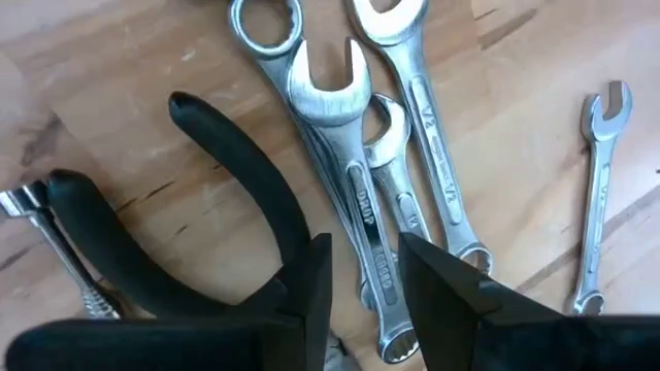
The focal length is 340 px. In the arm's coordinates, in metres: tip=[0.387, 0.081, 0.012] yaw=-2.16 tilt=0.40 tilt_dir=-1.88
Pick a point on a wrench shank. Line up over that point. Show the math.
Wrench shank: pixel (373, 259)
Spot straight below the gripper: (352, 235)
Gap right in the image ≈ 0.009 m
Gap up in the image ≈ -0.011 m
Image right, in the arm's axes = (cos(yaw), sin(yaw)) = (cos(-2.16), sin(-2.16)) = (-0.556, -0.831)
Image up, in the arm's axes = (-sin(yaw), cos(yaw)) = (0.831, -0.556)
Move = gap right * image right + gap up * image up = 0.009 * (-0.556, -0.831) + (-0.011) * (0.831, -0.556) = (-0.014, -0.001) m
Goal = tip + move = (0.387, 0.081) + (-0.014, -0.001) = (0.373, 0.080) m
Length of the move = sqrt((-0.014)^2 + (-0.001)^2) = 0.014 m
Lined up already (within 0.02 m)? 0.014 < 0.02, so yes
